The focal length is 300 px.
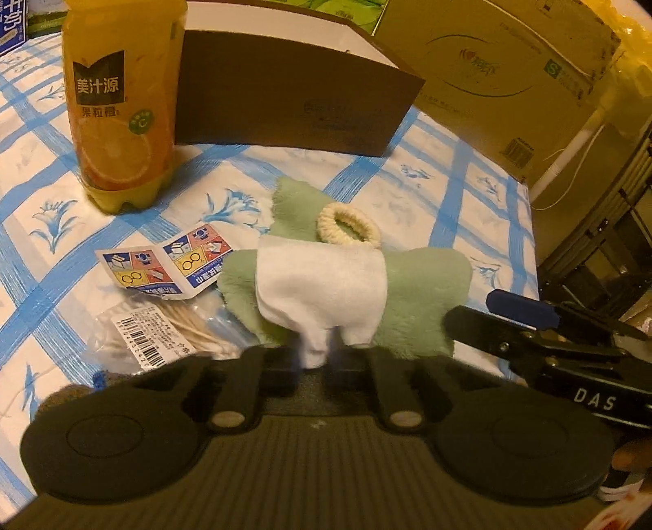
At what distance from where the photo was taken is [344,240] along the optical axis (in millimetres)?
225

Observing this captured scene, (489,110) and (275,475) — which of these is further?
(489,110)

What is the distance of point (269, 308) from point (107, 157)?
0.151 meters

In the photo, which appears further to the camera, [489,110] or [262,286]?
[489,110]

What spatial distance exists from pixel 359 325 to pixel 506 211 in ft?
1.278

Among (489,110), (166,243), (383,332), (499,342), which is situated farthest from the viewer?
(489,110)

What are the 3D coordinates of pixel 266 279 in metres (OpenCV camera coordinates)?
(-0.026, 0.011, 0.153)

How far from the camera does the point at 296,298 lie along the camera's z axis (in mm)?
154

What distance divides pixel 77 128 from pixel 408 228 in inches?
11.91

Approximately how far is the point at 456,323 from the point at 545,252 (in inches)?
39.56

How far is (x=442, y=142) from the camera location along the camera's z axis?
466 millimetres

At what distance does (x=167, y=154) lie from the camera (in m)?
0.208

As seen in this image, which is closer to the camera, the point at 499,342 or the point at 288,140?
the point at 499,342

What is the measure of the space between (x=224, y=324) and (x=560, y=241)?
1077 millimetres

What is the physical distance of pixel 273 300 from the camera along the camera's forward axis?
15.2cm

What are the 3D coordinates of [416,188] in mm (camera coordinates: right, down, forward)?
(119, -84, 348)

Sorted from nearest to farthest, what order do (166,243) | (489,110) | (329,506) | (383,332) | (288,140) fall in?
(329,506), (383,332), (166,243), (288,140), (489,110)

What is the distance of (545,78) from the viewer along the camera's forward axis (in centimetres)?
34.8

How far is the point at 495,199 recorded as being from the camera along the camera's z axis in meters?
0.417

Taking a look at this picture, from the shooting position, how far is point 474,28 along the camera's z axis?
35.9 cm

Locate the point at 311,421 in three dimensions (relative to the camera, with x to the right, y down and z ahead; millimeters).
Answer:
(-1, 36, 60)

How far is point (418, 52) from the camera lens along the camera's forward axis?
1.461 ft

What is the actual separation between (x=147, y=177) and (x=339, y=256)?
0.509 ft
